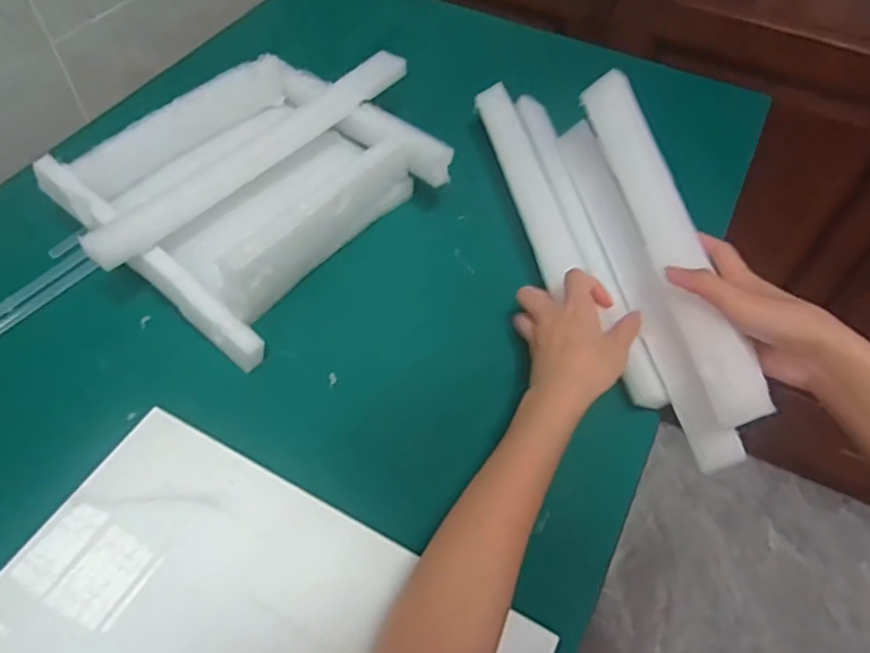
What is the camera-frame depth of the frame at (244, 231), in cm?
53.6
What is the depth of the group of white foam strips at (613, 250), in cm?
48.1
